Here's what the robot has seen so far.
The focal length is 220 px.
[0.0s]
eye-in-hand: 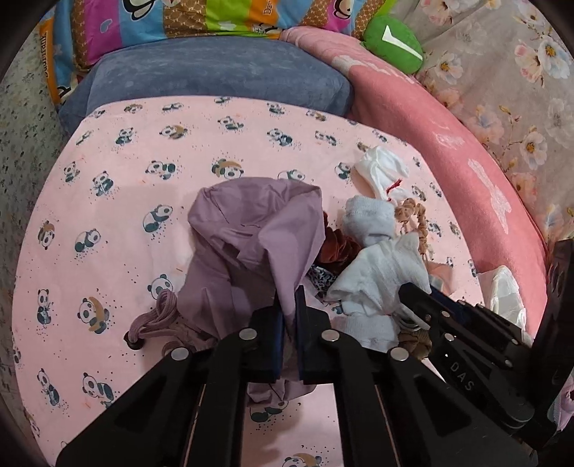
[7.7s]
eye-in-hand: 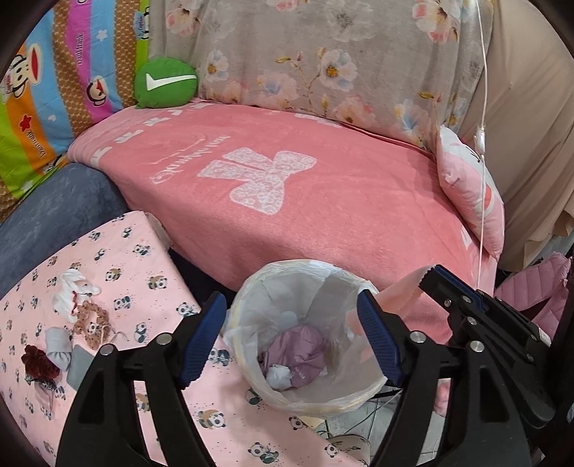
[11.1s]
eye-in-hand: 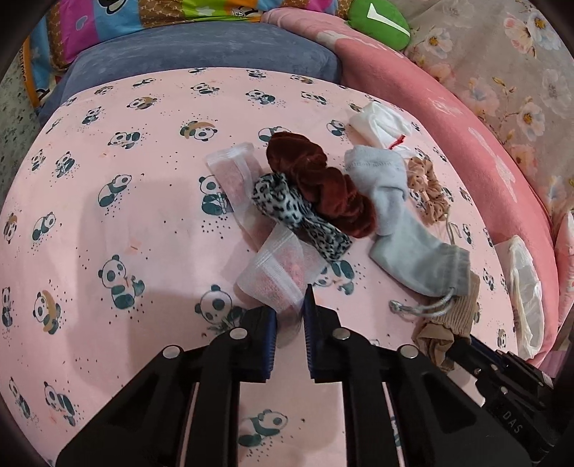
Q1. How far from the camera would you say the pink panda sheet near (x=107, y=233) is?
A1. 11.3 cm

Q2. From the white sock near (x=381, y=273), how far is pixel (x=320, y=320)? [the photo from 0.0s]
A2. 9.7 cm

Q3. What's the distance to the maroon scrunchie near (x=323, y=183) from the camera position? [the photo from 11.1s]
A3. 10.2 cm

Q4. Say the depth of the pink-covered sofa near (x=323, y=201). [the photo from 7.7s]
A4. 45.2 cm

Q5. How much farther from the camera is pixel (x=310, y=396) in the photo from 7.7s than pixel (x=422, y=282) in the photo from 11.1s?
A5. 19.9 cm

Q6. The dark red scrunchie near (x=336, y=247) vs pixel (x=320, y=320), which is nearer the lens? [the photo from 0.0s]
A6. pixel (x=320, y=320)

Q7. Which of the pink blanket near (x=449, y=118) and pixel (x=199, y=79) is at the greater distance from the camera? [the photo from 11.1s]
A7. the pink blanket near (x=449, y=118)

